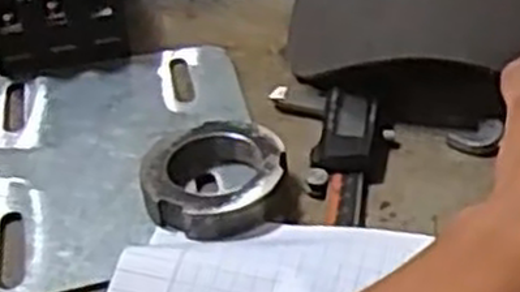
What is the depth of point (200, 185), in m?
0.43
